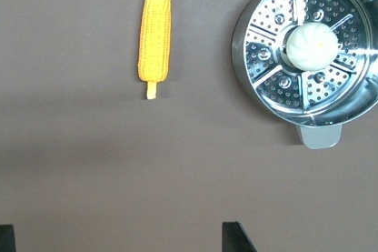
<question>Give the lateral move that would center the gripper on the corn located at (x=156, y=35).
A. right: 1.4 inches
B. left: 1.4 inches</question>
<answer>A. right: 1.4 inches</answer>
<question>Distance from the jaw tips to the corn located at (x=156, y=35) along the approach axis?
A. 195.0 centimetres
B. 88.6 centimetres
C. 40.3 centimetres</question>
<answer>C. 40.3 centimetres</answer>
